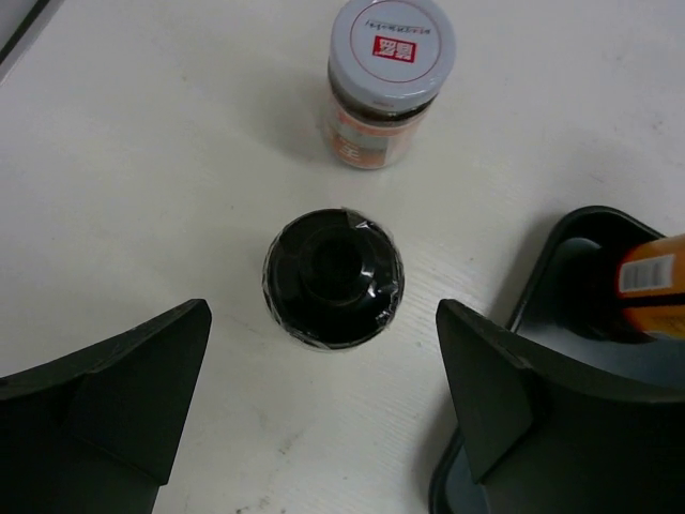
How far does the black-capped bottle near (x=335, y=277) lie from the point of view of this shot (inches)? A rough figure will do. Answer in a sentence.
Relative to the camera, the black-capped bottle near (x=335, y=277) sits at a depth of 6 inches.

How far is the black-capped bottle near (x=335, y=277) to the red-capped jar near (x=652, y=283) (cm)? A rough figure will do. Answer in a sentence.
The segment joining the black-capped bottle near (x=335, y=277) and the red-capped jar near (x=652, y=283) has a length of 18 centimeters.

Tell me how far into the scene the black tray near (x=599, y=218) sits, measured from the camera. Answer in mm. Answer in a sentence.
The black tray near (x=599, y=218) is at a depth of 273 millimeters.

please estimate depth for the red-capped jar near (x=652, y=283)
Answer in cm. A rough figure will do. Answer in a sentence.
Seen from the camera, the red-capped jar near (x=652, y=283) lies at a depth of 21 centimeters.

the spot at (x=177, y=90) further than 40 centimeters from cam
No

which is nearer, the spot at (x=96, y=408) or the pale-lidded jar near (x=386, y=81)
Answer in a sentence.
Depth-wise, of the spot at (x=96, y=408) and the pale-lidded jar near (x=386, y=81), the nearer is the spot at (x=96, y=408).

